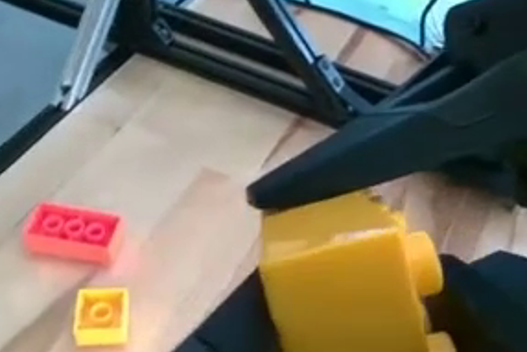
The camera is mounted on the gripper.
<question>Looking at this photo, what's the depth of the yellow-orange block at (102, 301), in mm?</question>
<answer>416 millimeters</answer>
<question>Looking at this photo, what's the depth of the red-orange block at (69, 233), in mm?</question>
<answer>439 millimeters</answer>
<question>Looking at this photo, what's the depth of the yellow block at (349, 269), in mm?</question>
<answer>82 millimeters</answer>
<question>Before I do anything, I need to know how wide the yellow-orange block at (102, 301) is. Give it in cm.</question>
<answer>3.5 centimeters</answer>
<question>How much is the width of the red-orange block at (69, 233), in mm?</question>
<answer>37 millimeters</answer>
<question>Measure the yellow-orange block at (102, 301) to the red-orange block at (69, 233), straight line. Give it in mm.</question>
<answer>61 millimeters</answer>
